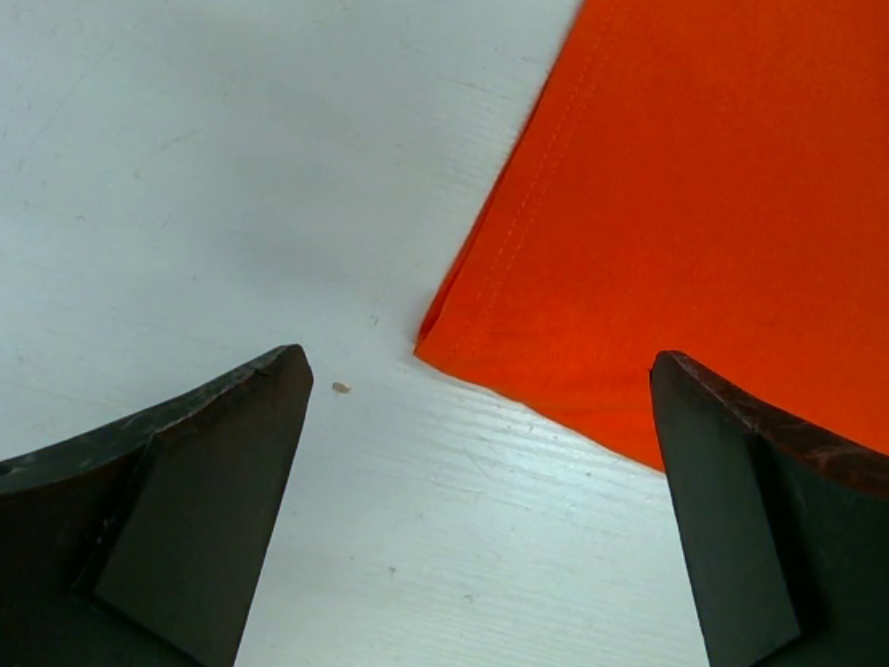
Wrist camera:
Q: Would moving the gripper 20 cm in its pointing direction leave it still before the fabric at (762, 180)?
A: no
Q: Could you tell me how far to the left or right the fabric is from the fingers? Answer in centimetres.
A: right 10.9 cm
